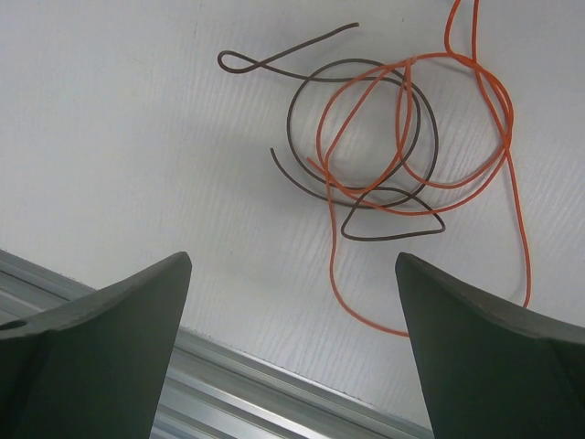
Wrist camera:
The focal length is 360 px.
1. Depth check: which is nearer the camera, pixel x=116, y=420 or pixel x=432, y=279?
Pixel x=116, y=420, I think.
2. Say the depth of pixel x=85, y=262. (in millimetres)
Around 271 mm.
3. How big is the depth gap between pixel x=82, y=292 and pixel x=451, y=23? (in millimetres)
Something like 99 mm.
